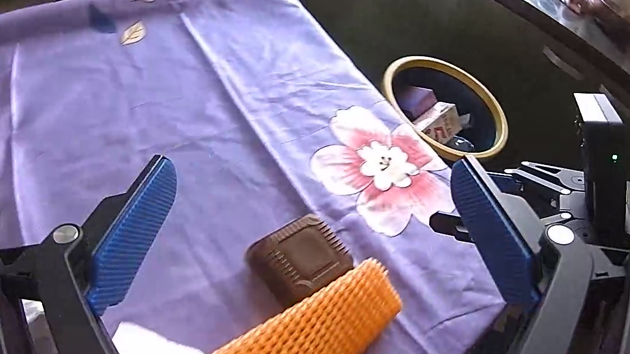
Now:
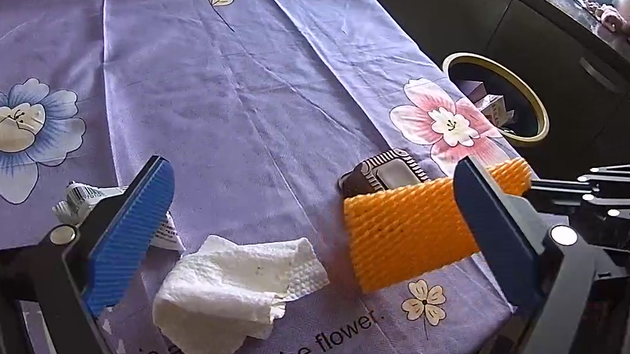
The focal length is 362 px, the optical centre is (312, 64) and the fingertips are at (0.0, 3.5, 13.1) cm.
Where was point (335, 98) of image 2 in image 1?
[247, 149]
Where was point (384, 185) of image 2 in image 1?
[292, 265]
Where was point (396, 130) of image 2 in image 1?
[317, 182]
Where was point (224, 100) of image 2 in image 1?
[128, 166]
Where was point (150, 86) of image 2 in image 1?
[56, 156]
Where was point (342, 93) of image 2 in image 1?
[256, 142]
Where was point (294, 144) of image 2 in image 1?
[201, 212]
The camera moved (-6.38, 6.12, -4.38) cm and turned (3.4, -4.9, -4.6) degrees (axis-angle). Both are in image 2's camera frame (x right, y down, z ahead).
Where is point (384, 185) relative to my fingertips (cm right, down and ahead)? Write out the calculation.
In image 1: (292, 265)
Lens distortion: too large to triangulate
Estimated depth ≈ 26.7 cm
Right of the camera ≈ 5.7 cm
Down from the camera ≈ 9.5 cm
Offset = (right, down, depth) - fingertips = (5.7, 9.5, 26.7) - (0.0, 3.5, 13.1) = (5.7, 6.0, 13.6) cm
Would closing now pinch that exact spot? no
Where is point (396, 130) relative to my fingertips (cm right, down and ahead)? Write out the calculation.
In image 1: (317, 182)
Lens distortion: small
Corrected for the turn = (317, 182) rotated by (-3.4, 4.9, 4.6) degrees = (338, 208)
Parallax in y = 208 - 130 = 78 px
Pixels from centre = 208 - 64 = 144 px
Depth = (focal length · move down - pixels from centre · move ahead) / parallax = (362 · 6.12 - 144 · (-4.38)) / 78 = (2215.44 - (-630.72)) / 78 = 2846.16 / 78 = 36.5 cm
Right of the camera ≈ 8.8 cm
Down from the camera ≈ 7.0 cm
Offset = (right, down, depth) - fingertips = (8.8, 7.0, 36.5) - (0.0, 3.5, 13.1) = (8.8, 3.5, 23.4) cm
Would closing now pinch that exact spot? no
